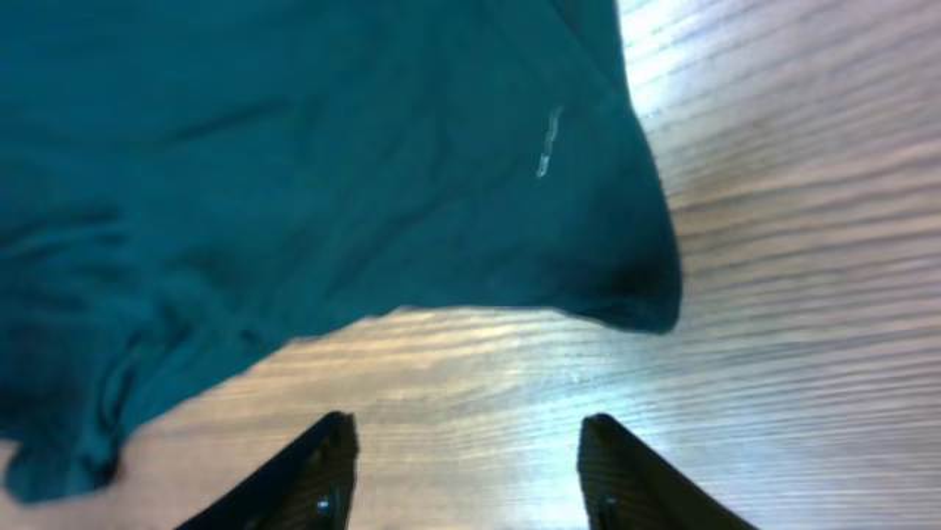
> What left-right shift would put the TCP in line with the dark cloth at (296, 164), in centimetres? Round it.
Left 9 cm
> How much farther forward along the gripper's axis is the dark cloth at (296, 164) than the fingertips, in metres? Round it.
Approximately 0.18 m
